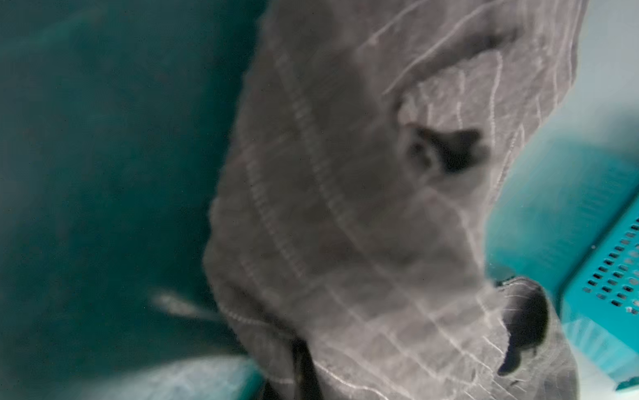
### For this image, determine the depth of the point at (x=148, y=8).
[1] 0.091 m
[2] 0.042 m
2

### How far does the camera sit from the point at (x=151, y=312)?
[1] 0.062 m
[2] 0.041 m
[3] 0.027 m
1

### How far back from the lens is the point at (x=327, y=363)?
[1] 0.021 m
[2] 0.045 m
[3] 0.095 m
3

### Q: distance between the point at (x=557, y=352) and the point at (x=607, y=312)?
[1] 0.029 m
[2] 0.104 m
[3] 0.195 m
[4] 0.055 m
3

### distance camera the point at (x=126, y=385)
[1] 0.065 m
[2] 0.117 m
1

